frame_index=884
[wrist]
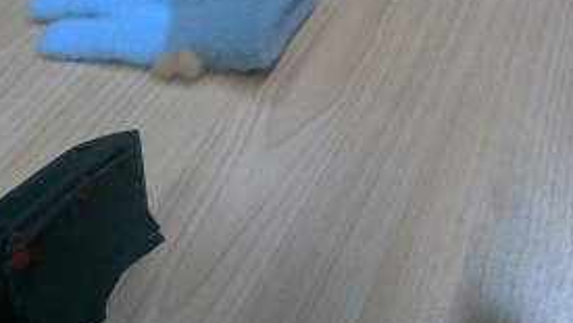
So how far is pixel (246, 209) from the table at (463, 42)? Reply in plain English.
The direct distance between pixel (246, 209) and the table at (463, 42) works out to 0.106m.

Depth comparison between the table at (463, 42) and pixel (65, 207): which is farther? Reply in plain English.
Out of the table at (463, 42) and pixel (65, 207), the one further from the camera is the table at (463, 42).

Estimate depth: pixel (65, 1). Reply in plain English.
The camera is separated from pixel (65, 1) by 0.202m.

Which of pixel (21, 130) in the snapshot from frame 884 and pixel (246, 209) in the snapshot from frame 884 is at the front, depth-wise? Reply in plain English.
Of pixel (246, 209) in the snapshot from frame 884 and pixel (21, 130) in the snapshot from frame 884, the one nearer the lens is pixel (246, 209) in the snapshot from frame 884.

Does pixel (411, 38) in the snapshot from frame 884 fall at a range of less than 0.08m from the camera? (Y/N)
N

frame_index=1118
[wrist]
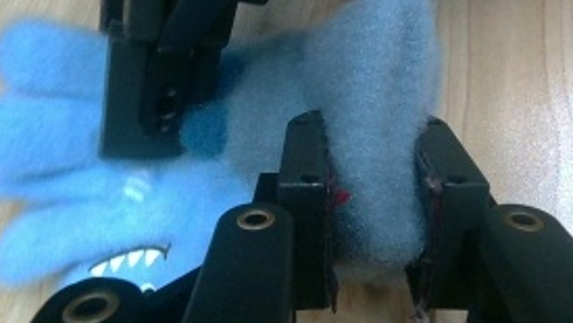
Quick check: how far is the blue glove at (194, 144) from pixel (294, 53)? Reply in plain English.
The distance from the blue glove at (194, 144) to pixel (294, 53) is 0.038m.

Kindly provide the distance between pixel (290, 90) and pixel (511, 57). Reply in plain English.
From pixel (290, 90) to pixel (511, 57) it is 0.062m.

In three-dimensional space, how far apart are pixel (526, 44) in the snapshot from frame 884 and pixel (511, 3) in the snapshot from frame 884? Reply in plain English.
The 3D distance between pixel (526, 44) in the snapshot from frame 884 and pixel (511, 3) in the snapshot from frame 884 comes to 0.026m.

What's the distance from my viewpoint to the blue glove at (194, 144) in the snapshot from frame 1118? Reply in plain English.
The blue glove at (194, 144) in the snapshot from frame 1118 has a depth from the camera of 0.109m.

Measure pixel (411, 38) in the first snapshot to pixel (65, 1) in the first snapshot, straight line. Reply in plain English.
The Euclidean distance from pixel (411, 38) in the first snapshot to pixel (65, 1) in the first snapshot measures 0.151m.

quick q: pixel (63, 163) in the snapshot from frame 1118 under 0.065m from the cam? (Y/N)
N

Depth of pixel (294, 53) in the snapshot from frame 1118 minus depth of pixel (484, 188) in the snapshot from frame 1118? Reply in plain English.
The offset in depth of pixel (294, 53) in the snapshot from frame 1118 relative to pixel (484, 188) in the snapshot from frame 1118 is 0.053m.

